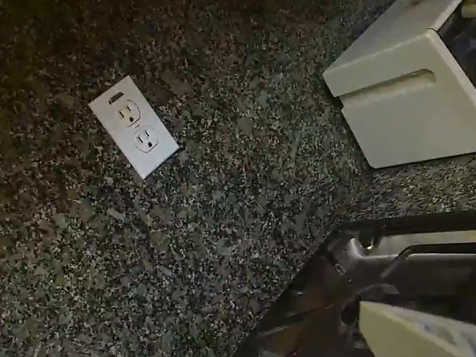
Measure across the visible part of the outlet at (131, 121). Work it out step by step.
True span: about 11.1 cm
Edges: (108, 89), (161, 163)
Apparent span = sqrt((161 - 108)^2 + (163 - 89)^2) = 91 px
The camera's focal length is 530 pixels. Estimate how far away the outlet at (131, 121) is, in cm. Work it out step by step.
Depth = focal length * true span / apparent span = 530 * 11.1 / 91 = 64.6 cm
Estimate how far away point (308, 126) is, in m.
0.80
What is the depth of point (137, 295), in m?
0.62
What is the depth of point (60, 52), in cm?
61.1
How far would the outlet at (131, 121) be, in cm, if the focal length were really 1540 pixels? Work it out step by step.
Depth = focal length * true span / apparent span = 1540 * 11.1 / 91 = 187.8 cm
